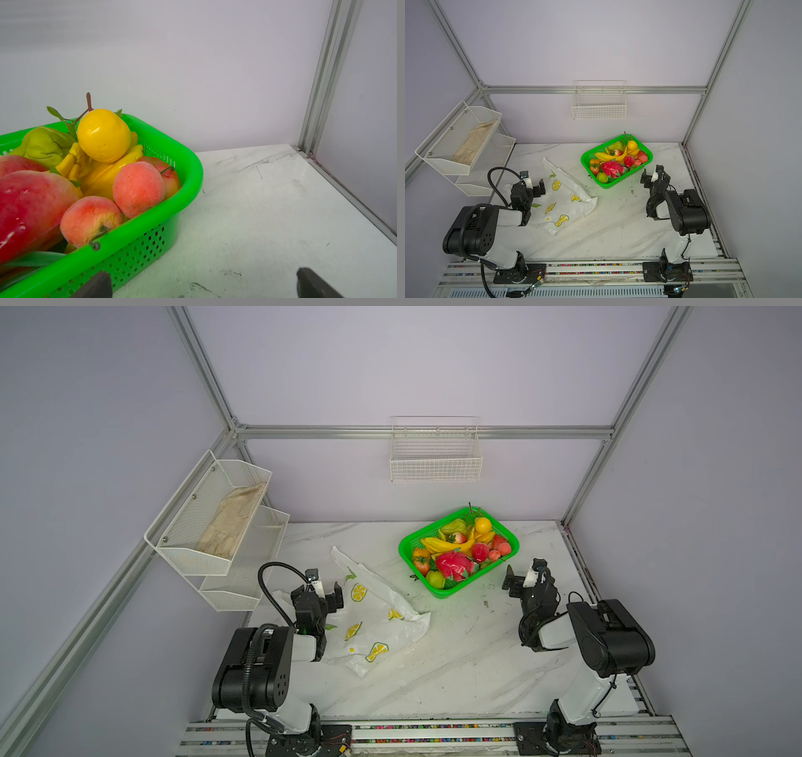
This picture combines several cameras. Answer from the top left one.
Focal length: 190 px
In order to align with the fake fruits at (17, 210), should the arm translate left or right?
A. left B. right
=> A.
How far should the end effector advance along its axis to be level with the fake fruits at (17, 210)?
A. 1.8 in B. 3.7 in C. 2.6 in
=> A.
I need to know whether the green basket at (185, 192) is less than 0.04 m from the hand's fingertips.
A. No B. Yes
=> A.
